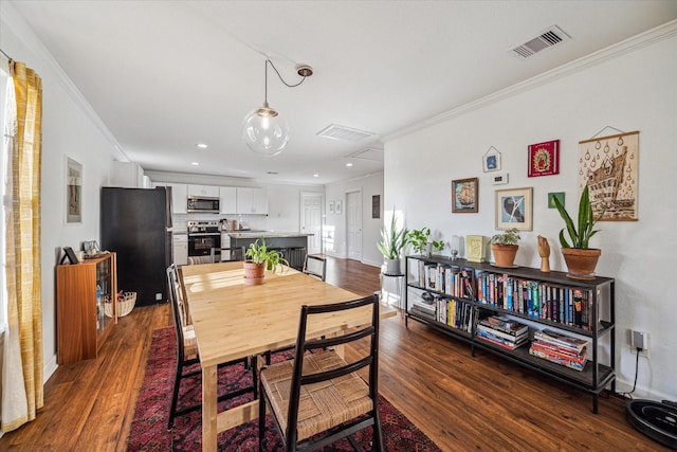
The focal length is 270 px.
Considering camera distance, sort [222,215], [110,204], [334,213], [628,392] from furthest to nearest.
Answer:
[334,213] > [222,215] > [110,204] > [628,392]

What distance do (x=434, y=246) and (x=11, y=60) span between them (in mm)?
3628

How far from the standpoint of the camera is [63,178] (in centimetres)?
247

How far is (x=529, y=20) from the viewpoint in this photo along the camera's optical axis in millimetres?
1693

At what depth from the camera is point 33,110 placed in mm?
1688

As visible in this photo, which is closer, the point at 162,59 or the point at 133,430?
the point at 133,430

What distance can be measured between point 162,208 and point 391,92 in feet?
11.3

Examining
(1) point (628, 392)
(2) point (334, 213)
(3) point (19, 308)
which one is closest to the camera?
(3) point (19, 308)

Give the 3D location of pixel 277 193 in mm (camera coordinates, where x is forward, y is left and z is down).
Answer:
(8555, 1906, -1028)

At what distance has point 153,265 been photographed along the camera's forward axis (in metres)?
3.91

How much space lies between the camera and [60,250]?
2.44 m

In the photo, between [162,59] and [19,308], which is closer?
[19,308]

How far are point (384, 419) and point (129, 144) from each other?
5.22 metres

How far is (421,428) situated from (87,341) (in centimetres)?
282

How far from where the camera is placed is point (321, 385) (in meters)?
1.29

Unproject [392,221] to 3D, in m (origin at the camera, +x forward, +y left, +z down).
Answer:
(3.84, -0.77, -0.06)

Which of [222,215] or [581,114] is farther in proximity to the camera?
[222,215]

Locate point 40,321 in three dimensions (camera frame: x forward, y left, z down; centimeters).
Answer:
(173, 189, 60)

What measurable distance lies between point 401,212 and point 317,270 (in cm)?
301

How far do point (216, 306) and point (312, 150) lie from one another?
149 inches

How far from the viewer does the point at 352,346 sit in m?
2.78

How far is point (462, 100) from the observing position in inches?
110

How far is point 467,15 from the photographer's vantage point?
5.40 feet
